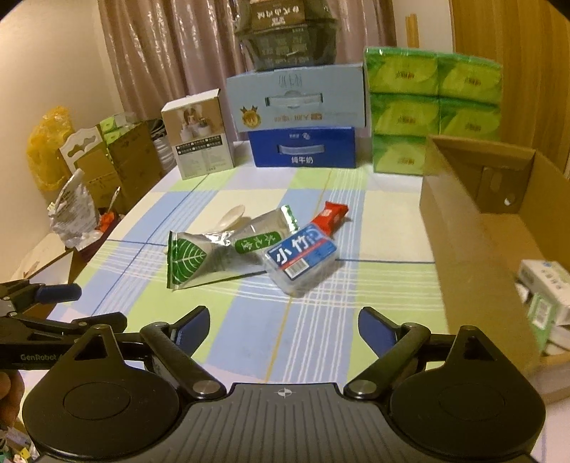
Query: depth of pixel (368, 219)
No need to be exact. Tell me briefly.
Result: About 40 centimetres from the camera.
Query: camera distance: pixel (323, 62) less than pixel (84, 138)?
Result: Yes
Query: I want to know how far pixel (291, 239) is from the camera. No need to be exact. Tell me briefly.
Result: Around 32 centimetres.
Query: please estimate depth for pixel (322, 235)
No need to be exact. Tell me briefly.
Result: Depth: 33 centimetres.
Query: whats closer to the camera pixel (285, 238) or pixel (147, 260)
Tell me briefly.
Result: Pixel (285, 238) is in front.
